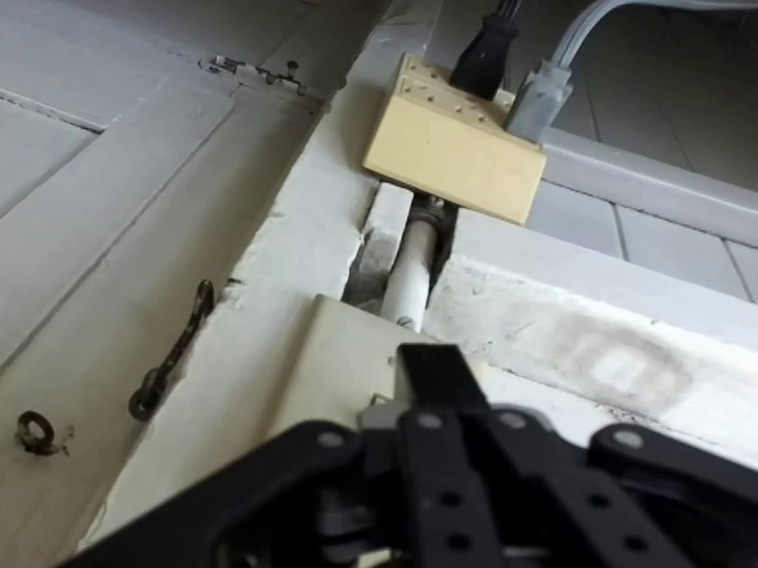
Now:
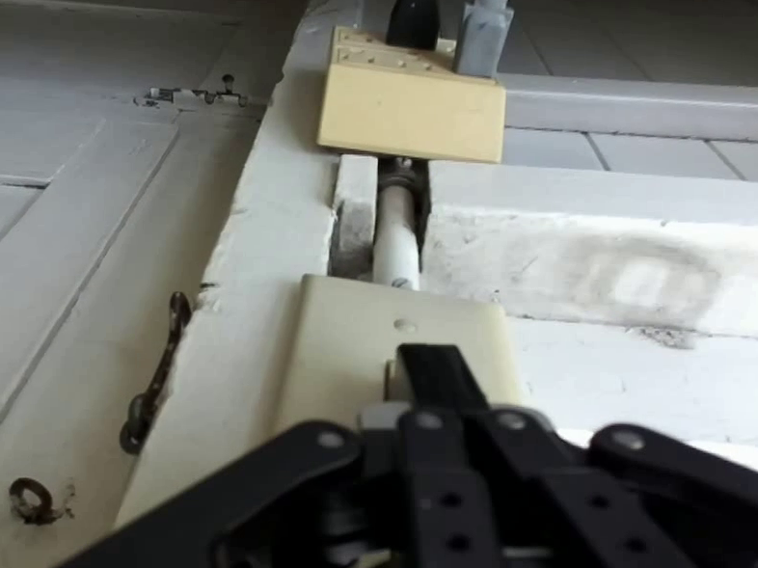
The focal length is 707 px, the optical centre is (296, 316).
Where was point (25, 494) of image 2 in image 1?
[31, 425]
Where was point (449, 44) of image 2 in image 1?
[507, 98]
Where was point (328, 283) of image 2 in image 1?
[338, 307]
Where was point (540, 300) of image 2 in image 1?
[526, 360]
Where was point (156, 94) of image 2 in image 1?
[221, 63]
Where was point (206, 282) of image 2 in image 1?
[234, 277]
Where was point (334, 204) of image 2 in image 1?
[363, 229]
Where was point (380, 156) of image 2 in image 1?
[416, 192]
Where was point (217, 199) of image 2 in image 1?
[256, 183]
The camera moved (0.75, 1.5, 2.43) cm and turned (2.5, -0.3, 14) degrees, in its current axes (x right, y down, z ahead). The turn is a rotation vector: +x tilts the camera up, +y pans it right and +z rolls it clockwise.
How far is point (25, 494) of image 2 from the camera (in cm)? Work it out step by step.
Same point in image 1: (31, 425)
Lens distortion: small
Without the rotation = (31, 425) rotated by (-2.5, 0.3, -14) degrees = (71, 517)
Shift in x = 71 − 25 = 46 px
Pixels from centre = 71 − 296 = -225 px
Depth = (focal length × move right − pixels from centre × move ahead) / shift = (707 × 0.75 − (-225) × 2.43) / 46 = (530.25 − (-546.75)) / 46 = 1077 / 46 = 23.4 cm
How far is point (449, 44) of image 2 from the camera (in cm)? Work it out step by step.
Same point in image 1: (507, 98)
Lens distortion: small
Without the rotation = (507, 98) rotated by (-2.5, 0.3, -14) degrees = (453, 87)
Shift in y = 87 − 44 = 43 px
Pixels from centre = 87 − 316 = -229 px
Depth = (focal length × move down − pixels from centre × move ahead) / shift = (707 × 1.5 − (-229) × 2.43) / 43 = (1060.5 − (-556.47)) / 43 = 1616.97 / 43 = 37.6 cm
